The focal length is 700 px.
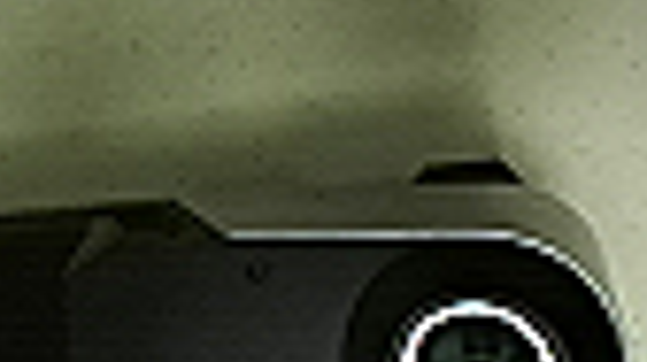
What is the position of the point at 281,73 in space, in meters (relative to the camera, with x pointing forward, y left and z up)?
(0.576, 0.036, 0.089)

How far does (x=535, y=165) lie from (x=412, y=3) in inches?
6.15

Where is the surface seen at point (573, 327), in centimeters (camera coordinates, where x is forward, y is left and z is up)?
(27.0, -9.0, -5.4)

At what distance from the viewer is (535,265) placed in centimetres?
27.4

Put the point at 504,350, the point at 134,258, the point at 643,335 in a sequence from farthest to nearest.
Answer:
the point at 643,335, the point at 134,258, the point at 504,350

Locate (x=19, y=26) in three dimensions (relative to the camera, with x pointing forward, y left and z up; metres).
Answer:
(0.609, 0.279, 0.142)

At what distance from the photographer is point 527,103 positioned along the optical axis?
1.799ft

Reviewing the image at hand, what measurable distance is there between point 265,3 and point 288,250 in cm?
34.1

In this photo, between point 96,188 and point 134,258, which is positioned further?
point 96,188

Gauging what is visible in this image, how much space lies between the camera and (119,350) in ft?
0.965

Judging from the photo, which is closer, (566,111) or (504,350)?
(504,350)

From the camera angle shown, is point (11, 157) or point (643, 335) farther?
point (11, 157)

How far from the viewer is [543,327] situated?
265 mm

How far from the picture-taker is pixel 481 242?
0.907 feet

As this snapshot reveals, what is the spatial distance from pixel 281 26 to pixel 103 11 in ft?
0.531

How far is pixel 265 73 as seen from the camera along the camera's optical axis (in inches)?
22.74

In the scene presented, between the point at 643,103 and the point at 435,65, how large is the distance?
148 millimetres

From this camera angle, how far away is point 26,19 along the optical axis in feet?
1.992

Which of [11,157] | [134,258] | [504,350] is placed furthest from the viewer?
[11,157]

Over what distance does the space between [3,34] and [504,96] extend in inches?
17.31

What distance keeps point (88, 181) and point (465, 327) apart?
42.6 cm

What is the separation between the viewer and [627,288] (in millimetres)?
532

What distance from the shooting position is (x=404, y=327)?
273 mm
